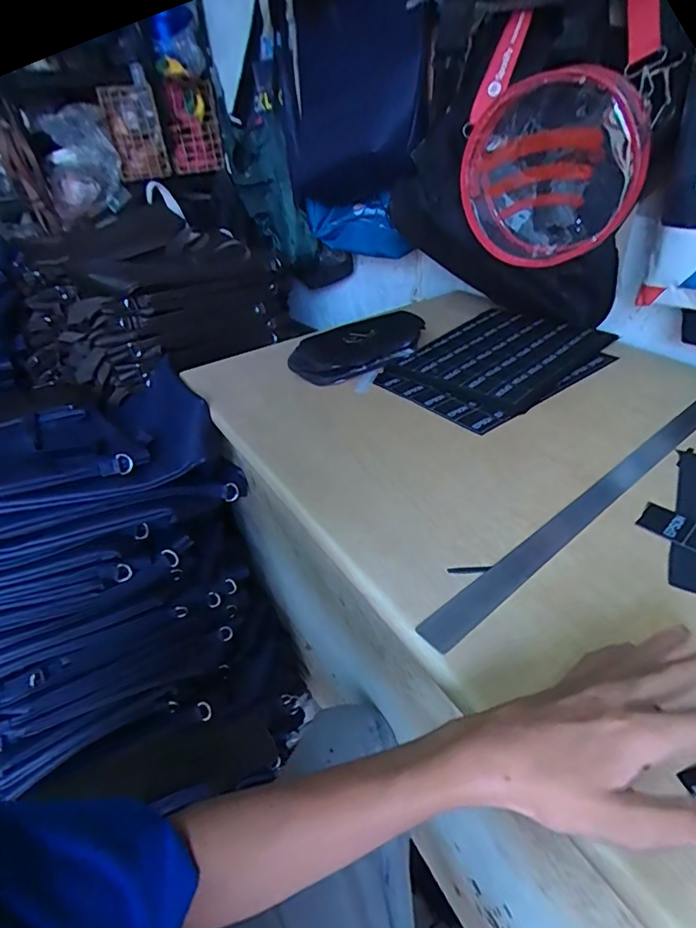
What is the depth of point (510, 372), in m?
0.74
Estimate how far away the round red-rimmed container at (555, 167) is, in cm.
64.8
